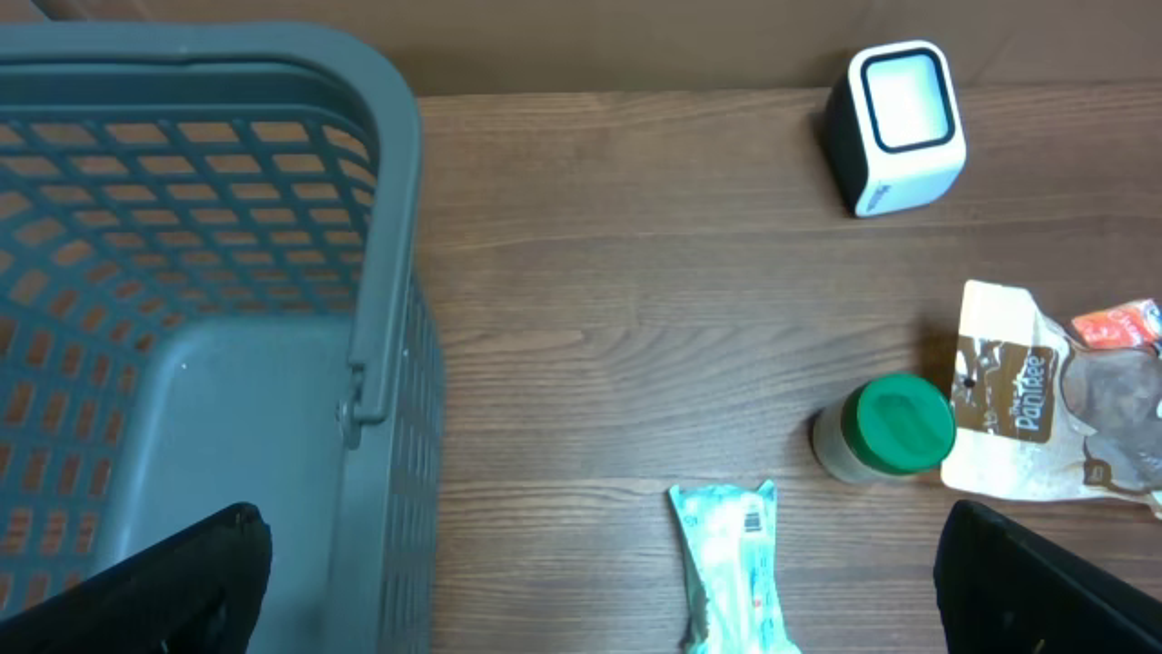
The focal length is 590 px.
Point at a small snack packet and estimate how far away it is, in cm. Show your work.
Location: (723, 511)
Edge pixels: (684, 575), (775, 566)
Span in pixels = sqrt((775 - 684)^2 + (575 - 566)^2) = 91 px
Real span: about 6.3 cm
Distance = focal length * real span / span in pixels = 590 * 6.3 / 91 = 40.8 cm
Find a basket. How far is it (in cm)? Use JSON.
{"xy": [224, 364], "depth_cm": 48.1}
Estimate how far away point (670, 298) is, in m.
0.510
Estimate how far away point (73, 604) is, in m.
0.062
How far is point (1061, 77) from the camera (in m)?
0.586
